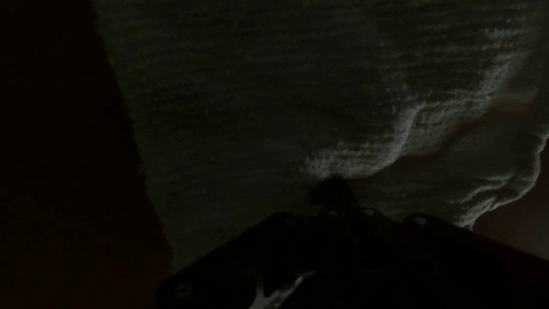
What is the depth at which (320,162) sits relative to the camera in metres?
0.14

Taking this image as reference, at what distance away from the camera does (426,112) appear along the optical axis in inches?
5.66

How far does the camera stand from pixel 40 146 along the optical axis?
14.3cm

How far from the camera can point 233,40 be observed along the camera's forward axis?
0.13 m

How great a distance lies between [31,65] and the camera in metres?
0.13

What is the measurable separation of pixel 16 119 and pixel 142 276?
10.1 centimetres

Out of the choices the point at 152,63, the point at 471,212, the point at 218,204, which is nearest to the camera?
the point at 152,63

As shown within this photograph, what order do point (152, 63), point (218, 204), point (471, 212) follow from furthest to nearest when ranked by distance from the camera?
point (471, 212) > point (218, 204) > point (152, 63)

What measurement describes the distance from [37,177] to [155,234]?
62mm

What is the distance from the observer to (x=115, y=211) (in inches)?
6.35

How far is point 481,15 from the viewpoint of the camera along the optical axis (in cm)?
13.3

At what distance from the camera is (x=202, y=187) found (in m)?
0.14

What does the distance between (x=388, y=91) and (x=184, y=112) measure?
0.287 feet

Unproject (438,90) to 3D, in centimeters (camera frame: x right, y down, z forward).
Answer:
(7.3, -2.9, 14.1)

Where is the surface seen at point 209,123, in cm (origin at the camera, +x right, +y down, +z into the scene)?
(-2.9, -1.4, 13.7)

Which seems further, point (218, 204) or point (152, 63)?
point (218, 204)

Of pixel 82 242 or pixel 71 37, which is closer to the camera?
pixel 71 37

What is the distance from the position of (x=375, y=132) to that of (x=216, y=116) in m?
0.07

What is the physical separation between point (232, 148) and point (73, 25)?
82mm

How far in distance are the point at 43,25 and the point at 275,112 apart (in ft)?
0.33

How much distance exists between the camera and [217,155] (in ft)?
0.46

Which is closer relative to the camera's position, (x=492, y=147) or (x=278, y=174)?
(x=278, y=174)

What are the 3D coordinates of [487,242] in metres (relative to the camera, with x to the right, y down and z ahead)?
(0.072, 0.030, 0.107)
